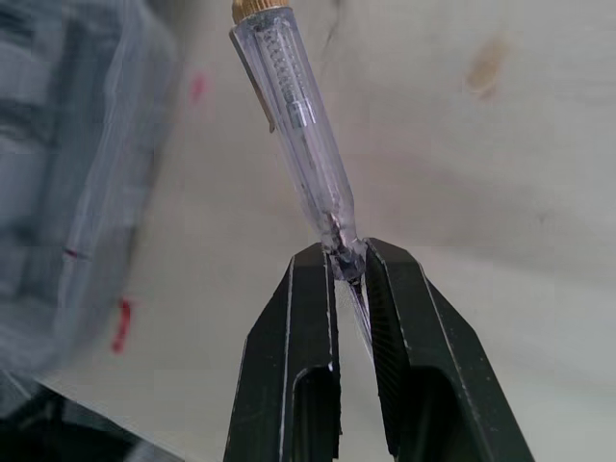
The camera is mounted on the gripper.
Is the surface at (25, 239) in front of the surface at (599, 238), as seen from the camera? Answer: No.
Estimate the distance between the camera and the surface at (35, 191). Answer in centimetres. Answer: Approximately 12.3 cm.
Depth to the surface at (419, 76), please. Answer in centimetres. Answer: Approximately 10.3 cm.
Could you tell me how far apart the surface at (48, 304) and the surface at (599, 238) really are, in centimetres? Answer: Approximately 17.2 cm.
How far is the surface at (106, 74) from where the picture was taken, in centimetres? Answer: Approximately 11.5 cm.
Give me the depth of the surface at (505, 185). Answer in centimetres. Answer: Approximately 10.0 cm.
So is the surface at (48, 304) further from the camera than 7 cm, would you say? Answer: Yes.
